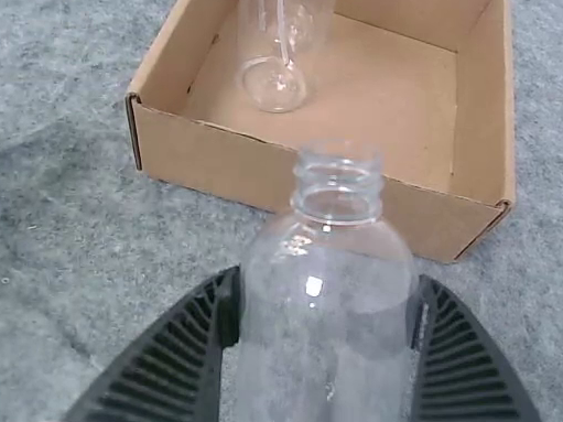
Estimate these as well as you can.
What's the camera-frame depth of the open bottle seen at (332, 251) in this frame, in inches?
I'd estimate 4.8 inches.
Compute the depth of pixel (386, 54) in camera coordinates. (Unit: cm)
Maybe 30.1 centimeters.
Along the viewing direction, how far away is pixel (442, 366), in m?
Around 0.097 meters.
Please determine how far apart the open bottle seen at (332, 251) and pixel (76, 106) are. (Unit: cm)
That's roughly 18.0 centimeters.
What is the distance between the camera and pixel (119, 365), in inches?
Somewhere near 3.7 inches.
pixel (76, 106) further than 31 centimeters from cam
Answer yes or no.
No
